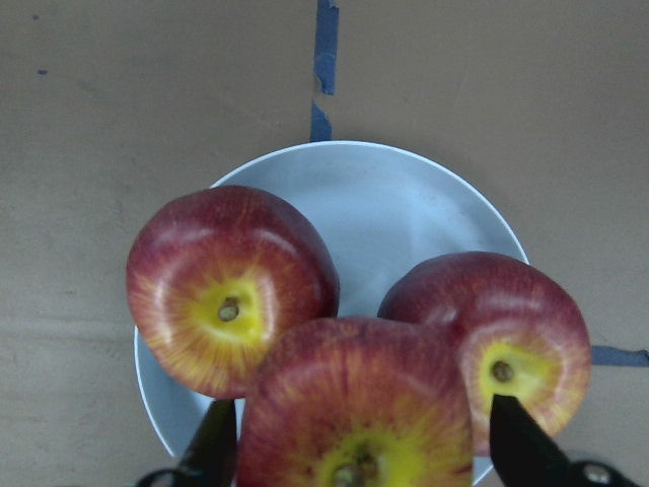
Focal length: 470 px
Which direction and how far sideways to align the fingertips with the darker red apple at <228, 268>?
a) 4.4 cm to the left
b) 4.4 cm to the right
a) 4.4 cm to the left
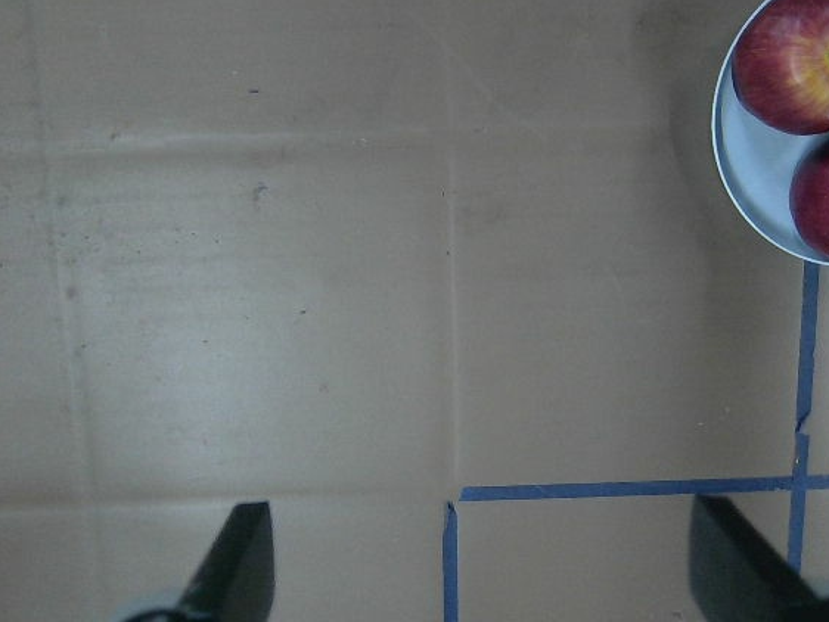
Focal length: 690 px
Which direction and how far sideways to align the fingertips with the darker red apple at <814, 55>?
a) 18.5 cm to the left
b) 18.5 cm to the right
b) 18.5 cm to the right
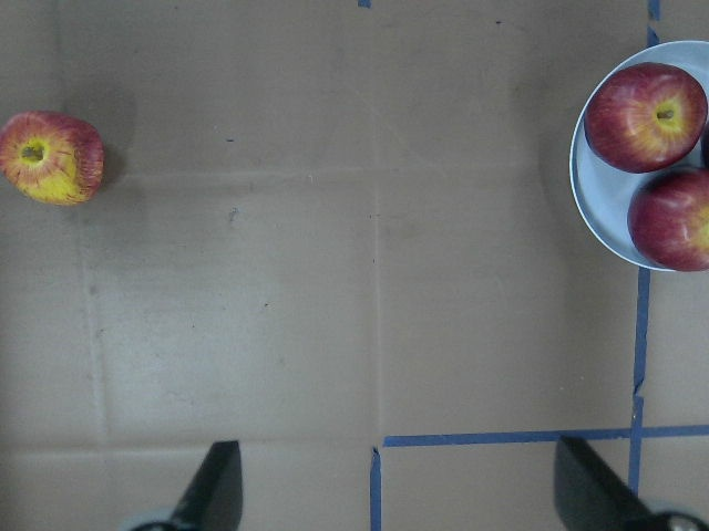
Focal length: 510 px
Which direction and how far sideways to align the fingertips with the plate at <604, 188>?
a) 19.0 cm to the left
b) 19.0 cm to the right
b) 19.0 cm to the right
